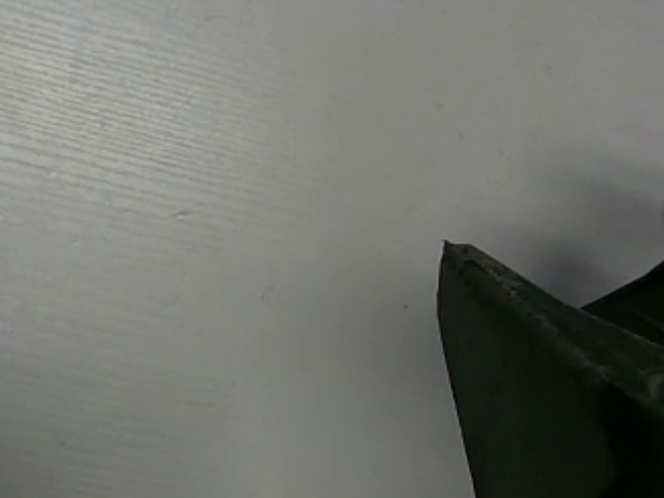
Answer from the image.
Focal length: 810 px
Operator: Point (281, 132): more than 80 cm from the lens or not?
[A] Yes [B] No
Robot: [B] No
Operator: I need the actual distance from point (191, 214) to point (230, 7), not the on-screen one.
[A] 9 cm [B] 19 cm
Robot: [A] 9 cm
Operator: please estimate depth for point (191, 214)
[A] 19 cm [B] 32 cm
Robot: [B] 32 cm
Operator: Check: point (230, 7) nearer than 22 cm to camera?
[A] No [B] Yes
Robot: [A] No
